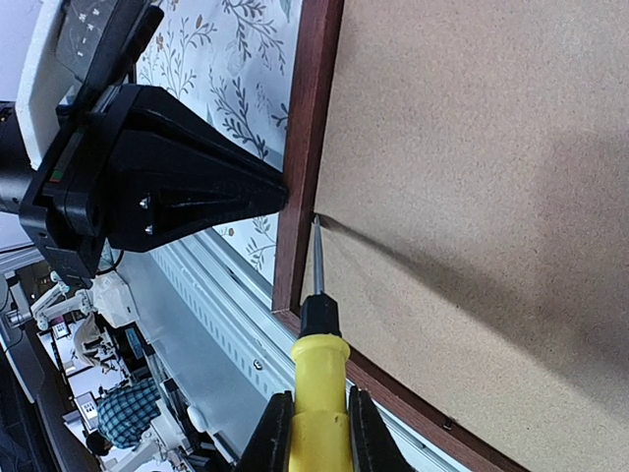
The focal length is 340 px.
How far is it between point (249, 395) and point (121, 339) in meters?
3.533

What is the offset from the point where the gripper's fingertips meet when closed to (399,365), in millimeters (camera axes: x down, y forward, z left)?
(9, 52, -38)

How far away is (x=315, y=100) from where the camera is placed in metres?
0.130

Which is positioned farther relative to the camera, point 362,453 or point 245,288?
point 245,288

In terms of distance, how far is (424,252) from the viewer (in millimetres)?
120

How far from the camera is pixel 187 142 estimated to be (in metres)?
0.134

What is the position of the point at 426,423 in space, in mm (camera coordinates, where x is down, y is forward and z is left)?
(89, 135, -52)

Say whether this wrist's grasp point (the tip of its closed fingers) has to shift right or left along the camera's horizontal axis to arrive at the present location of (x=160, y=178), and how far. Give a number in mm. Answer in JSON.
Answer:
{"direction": "left", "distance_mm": 61}

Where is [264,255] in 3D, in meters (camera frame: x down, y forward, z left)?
(0.013, 0.214, 0.033)

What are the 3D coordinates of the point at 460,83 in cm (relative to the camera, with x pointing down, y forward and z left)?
(-4.8, 9.1, -4.5)

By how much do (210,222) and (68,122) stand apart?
0.267 ft

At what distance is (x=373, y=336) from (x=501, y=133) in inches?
4.17

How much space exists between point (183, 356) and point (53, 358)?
413.9 centimetres

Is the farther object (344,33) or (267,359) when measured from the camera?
(267,359)

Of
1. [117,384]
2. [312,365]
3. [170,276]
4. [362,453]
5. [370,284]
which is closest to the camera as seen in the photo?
[362,453]

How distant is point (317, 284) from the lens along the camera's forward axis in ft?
0.409

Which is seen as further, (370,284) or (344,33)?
(370,284)

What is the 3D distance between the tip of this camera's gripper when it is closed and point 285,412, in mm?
16

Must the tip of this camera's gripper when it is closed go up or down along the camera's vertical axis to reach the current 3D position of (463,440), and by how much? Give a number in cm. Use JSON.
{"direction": "down", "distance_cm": 4.2}

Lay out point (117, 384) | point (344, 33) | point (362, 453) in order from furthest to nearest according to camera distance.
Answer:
point (117, 384), point (344, 33), point (362, 453)

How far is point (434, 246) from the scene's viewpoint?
0.117 m

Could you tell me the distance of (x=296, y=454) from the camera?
7.3 centimetres

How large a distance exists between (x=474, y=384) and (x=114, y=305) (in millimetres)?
765

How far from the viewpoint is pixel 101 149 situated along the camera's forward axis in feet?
0.337

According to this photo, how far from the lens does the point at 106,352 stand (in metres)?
3.136

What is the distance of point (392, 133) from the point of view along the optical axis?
0.378ft
